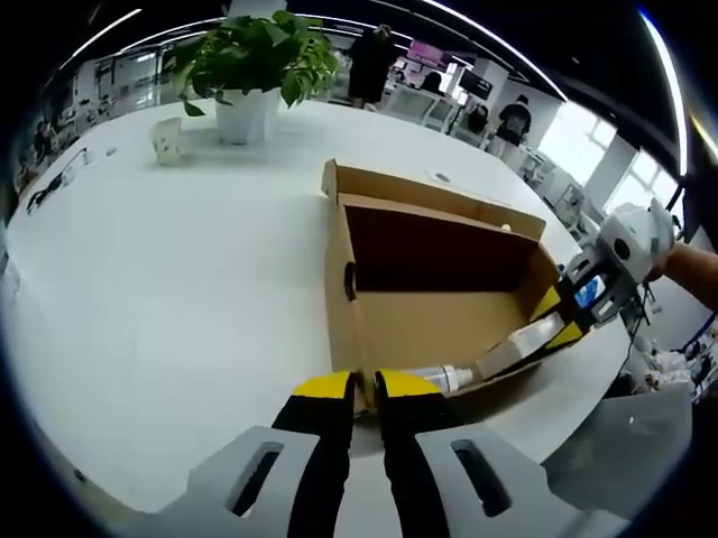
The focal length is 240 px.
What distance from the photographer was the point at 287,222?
0.944 feet

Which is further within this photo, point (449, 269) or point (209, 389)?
point (449, 269)

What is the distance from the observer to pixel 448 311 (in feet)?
0.86

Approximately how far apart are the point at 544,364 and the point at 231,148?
67.5cm

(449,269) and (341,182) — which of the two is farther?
(341,182)

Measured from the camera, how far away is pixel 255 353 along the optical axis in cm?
17.6

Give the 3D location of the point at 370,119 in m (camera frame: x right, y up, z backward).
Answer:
(0.012, 0.550, -0.766)

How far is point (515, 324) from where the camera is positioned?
0.28 metres

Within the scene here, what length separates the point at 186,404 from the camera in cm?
12.5

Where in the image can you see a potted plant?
(252,62)

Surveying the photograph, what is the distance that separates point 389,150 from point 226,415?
24.61 inches

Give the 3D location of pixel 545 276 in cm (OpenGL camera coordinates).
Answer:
(25.0, -1.4, -26.4)

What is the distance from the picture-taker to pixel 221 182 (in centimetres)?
30.9

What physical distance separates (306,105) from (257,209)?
0.69 meters

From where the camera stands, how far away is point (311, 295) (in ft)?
0.76

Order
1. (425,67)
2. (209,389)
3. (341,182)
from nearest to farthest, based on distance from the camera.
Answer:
1. (209,389)
2. (341,182)
3. (425,67)

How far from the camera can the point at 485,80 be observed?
8.427 feet

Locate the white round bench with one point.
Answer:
(167,281)

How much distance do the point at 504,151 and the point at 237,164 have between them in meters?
3.82
